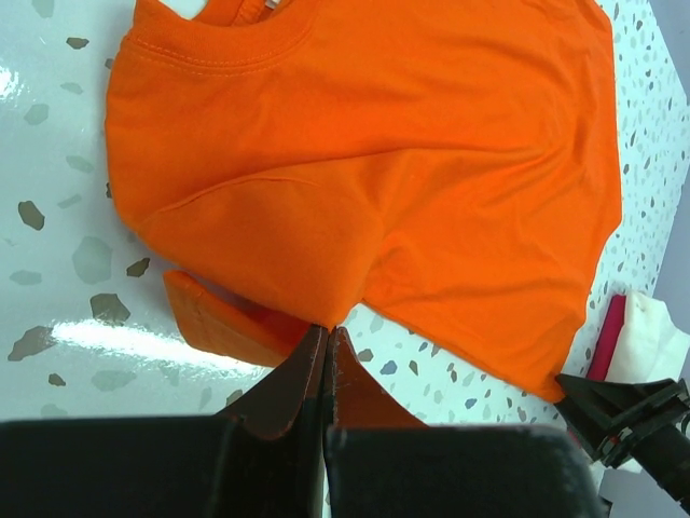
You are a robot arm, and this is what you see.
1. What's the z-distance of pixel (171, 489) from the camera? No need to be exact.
roughly 30 mm
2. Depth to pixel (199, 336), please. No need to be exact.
roughly 228 mm
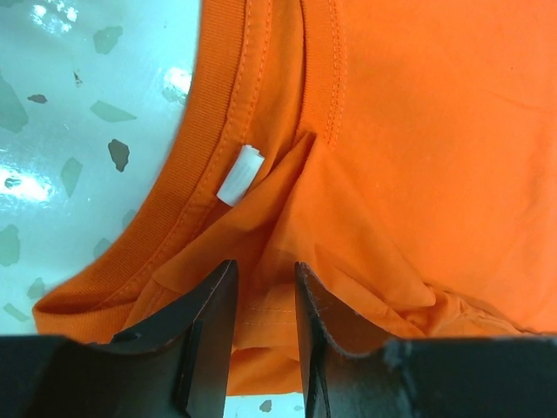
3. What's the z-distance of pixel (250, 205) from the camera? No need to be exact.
roughly 145 mm
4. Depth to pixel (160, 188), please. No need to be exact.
roughly 142 mm
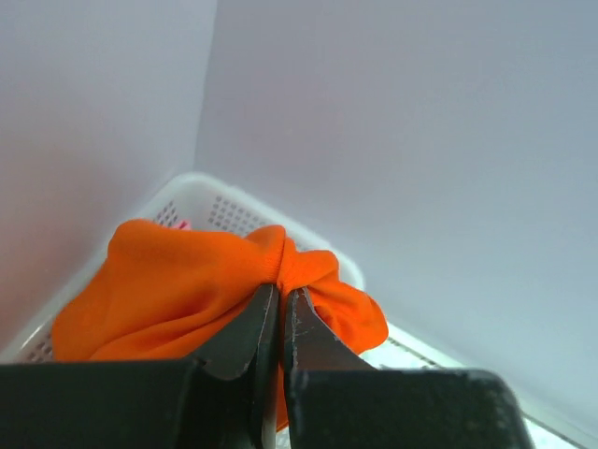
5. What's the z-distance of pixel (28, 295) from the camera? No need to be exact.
roughly 299 mm
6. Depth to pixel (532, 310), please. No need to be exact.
roughly 381 mm
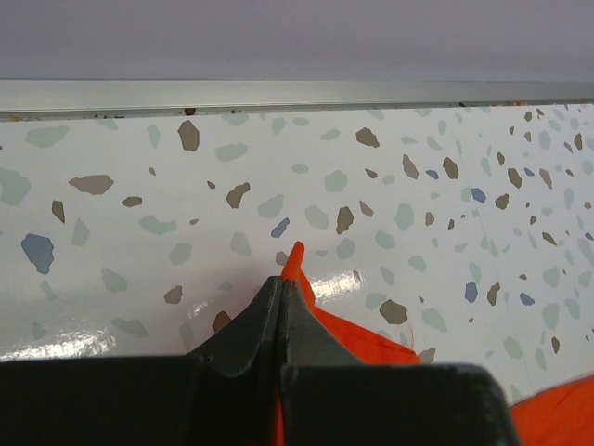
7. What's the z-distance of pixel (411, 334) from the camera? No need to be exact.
roughly 244 mm
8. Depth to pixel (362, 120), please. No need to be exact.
roughly 274 mm
